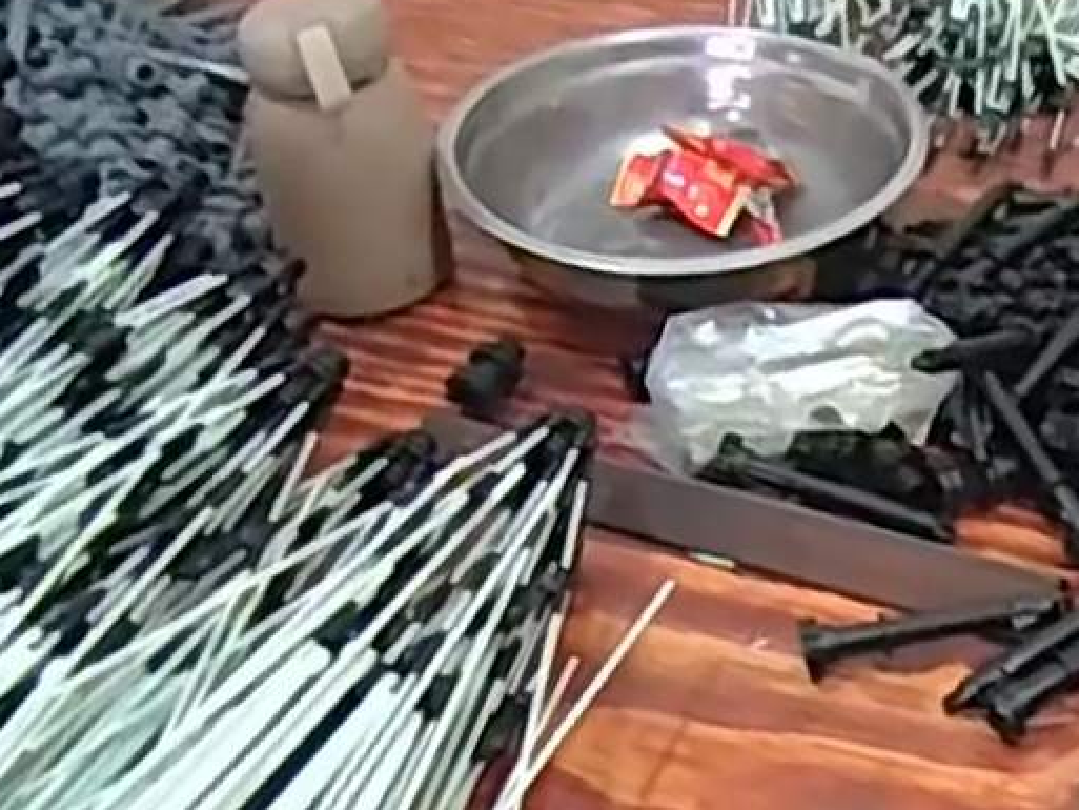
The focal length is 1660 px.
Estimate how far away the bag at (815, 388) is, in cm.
66.8
